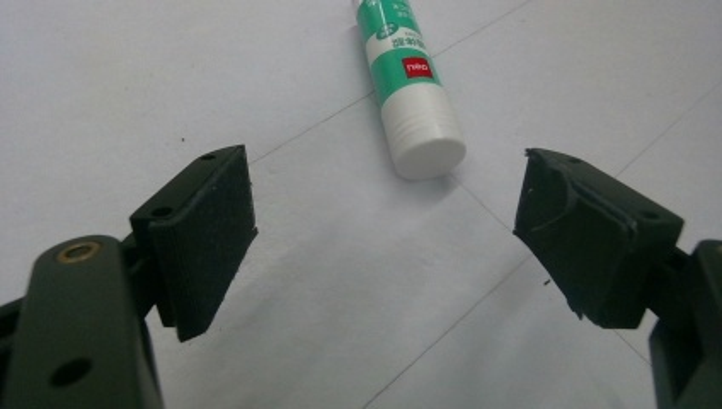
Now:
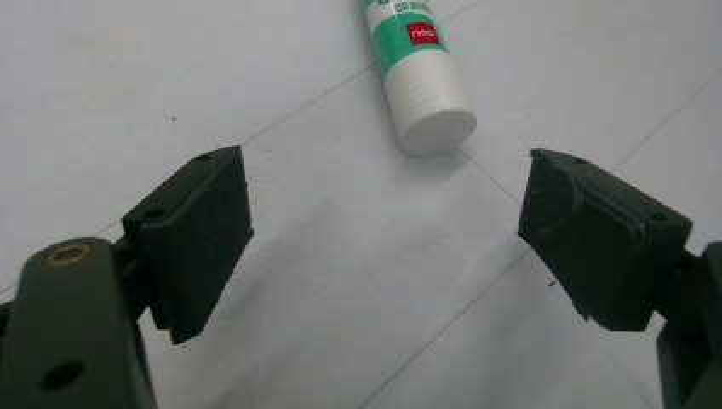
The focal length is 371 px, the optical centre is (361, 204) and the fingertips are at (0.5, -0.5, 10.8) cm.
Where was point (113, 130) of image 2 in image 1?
[124, 149]
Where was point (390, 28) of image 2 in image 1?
[388, 61]
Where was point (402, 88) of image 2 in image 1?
[398, 117]
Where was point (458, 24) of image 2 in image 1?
[451, 57]
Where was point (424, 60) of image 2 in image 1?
[418, 92]
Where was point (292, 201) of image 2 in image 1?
[292, 220]
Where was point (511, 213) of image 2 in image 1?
[498, 235]
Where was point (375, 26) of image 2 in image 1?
[373, 58]
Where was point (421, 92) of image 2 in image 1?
[415, 122]
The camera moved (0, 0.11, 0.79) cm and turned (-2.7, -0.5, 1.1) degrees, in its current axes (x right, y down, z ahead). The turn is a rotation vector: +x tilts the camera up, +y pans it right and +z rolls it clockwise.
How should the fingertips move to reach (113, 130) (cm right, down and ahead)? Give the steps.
Match in image 1: (124, 149)
Lens distortion: small
With the camera's turn undone = (124, 149) rotated by (2.7, 0.5, -1.1) degrees = (126, 136)
Disparity in x = 126 - 113 = 13 px
Pixels from centre = 126 - 361 = -235 px
Depth = (focal length * move right - pixels from centre * move ahead) / disparity = (371 * 0 - (-235) * 0.79) / 13 = (0 - (-185.65)) / 13 = 185.65 / 13 = 14.3 cm
Right of the camera = (x - centre x) * depth / focal length = (113 - 361) * 14.3 / 371 = -9.6 cm
Down from the camera = (y - centre y) * depth / focal length = (130 - 204) * 14.3 / 371 = -2.9 cm
From the fingertips = (right, down, depth) - fingertips = (-9.6, -2.9, 14.3) - (0.5, -0.5, 10.8) = (-10.1, -2.4, 3.5) cm
Would closing now pinch that exact spot? no
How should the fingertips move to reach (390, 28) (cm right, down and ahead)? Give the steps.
Match in image 1: (388, 61)
Lens distortion: small, but the point shifts too little to triangulate reliably
Estimated depth ~ 12.9 cm
Right of the camera = (x - centre x) * depth / focal length = (390 - 361) * 12.9 / 371 = 1.0 cm
Down from the camera = (y - centre y) * depth / focal length = (28 - 204) * 12.9 / 371 = -6.1 cm
From the fingertips = (right, down, depth) - fingertips = (1.0, -6.1, 12.9) - (0.5, -0.5, 10.8) = (0.5, -5.6, 2.1) cm
Would closing now pinch that exact spot? no
